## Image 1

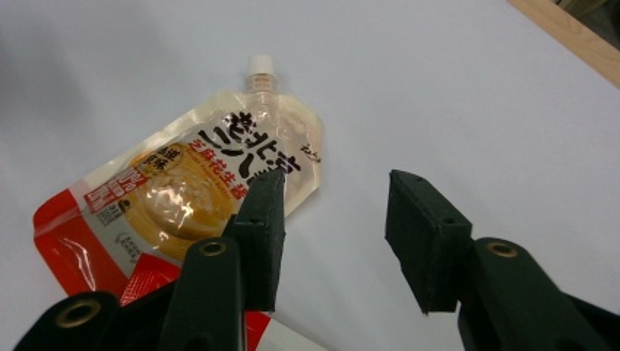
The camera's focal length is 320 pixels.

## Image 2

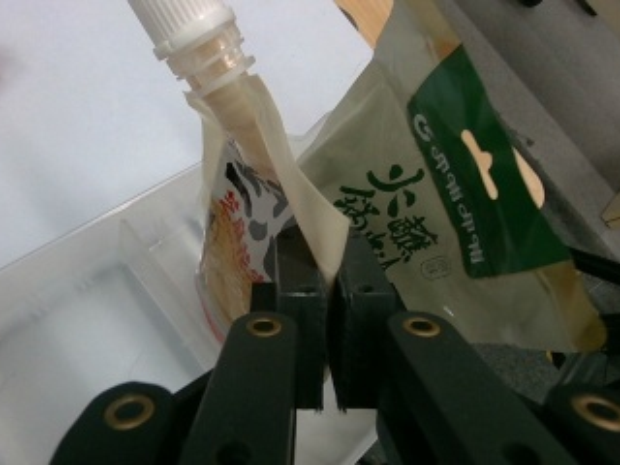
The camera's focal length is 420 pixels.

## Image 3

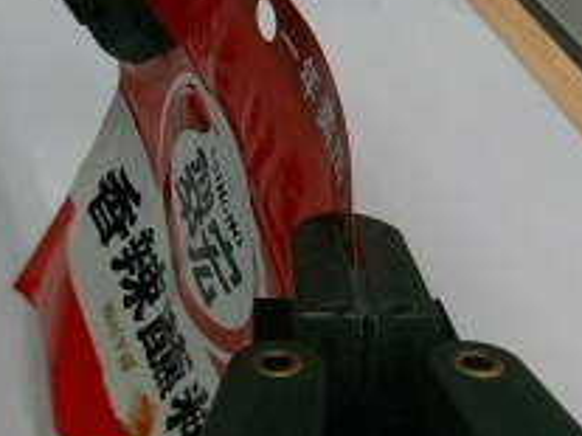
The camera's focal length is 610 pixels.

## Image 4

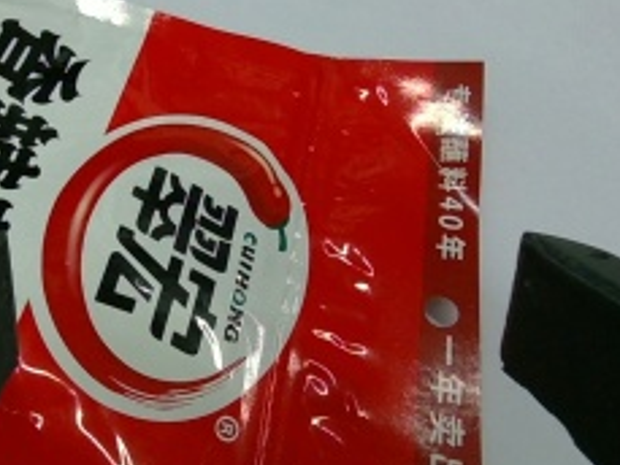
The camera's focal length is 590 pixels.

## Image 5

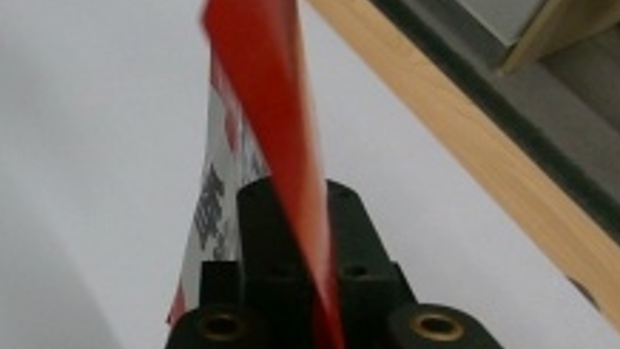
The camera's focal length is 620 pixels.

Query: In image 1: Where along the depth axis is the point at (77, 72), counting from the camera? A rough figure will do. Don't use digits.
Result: two hundred fifteen millimetres
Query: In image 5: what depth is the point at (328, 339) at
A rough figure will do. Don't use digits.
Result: seventy-eight millimetres
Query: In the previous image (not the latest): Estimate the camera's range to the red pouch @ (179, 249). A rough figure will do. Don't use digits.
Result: one hundred thirty-seven millimetres
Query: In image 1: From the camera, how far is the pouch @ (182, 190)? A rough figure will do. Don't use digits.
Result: one hundred sixty-six millimetres
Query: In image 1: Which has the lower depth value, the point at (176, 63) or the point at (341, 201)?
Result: the point at (341, 201)
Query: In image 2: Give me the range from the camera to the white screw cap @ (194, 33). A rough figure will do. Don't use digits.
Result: eighty-five millimetres
